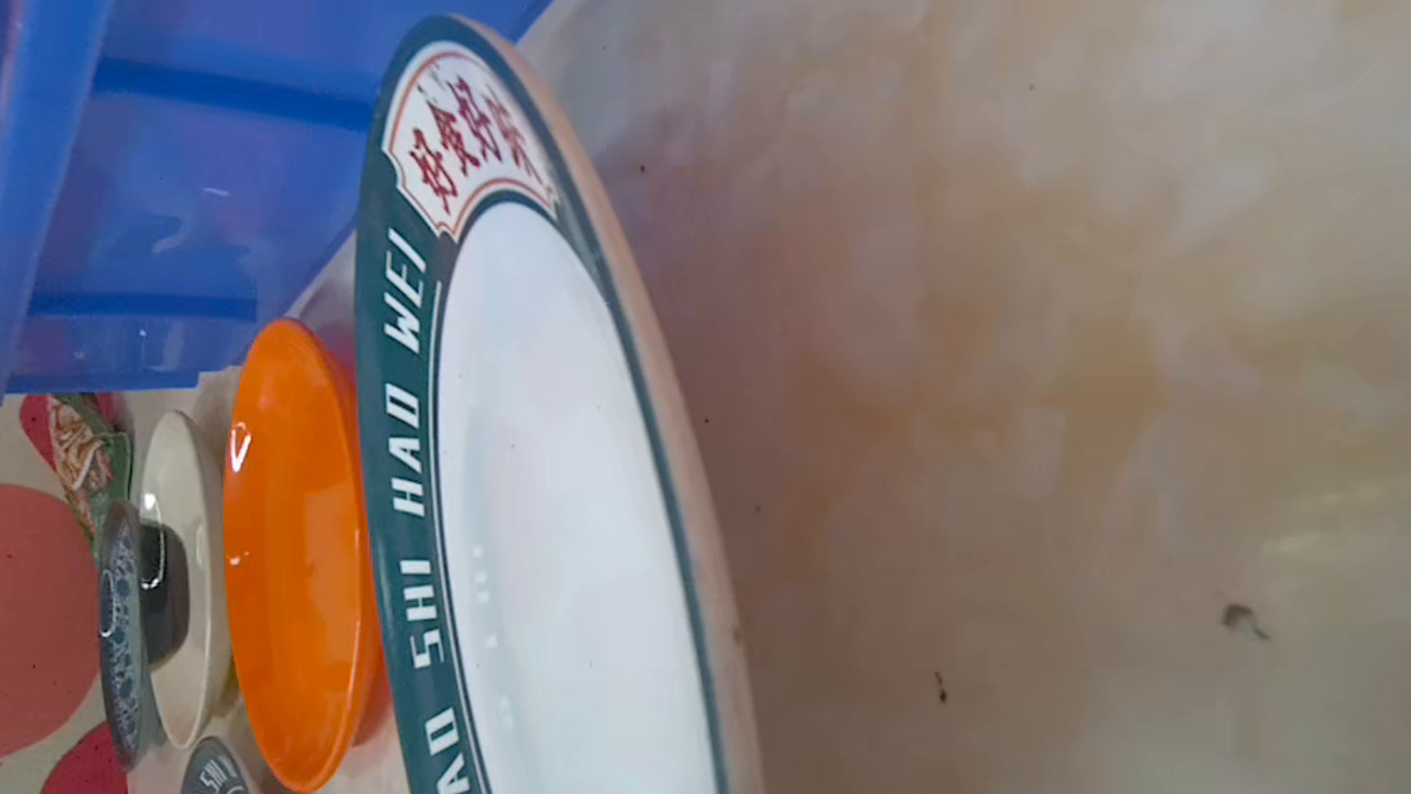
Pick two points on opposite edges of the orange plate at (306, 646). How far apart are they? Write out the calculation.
Physical span: about 14.6 cm
Opposite edges: (272, 324), (321, 785)
Span in pixels = sqrt((321 - 272)^2 + (785 - 324)^2) = 464 px
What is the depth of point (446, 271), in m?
0.18
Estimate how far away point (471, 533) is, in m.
0.20
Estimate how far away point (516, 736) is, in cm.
19.4
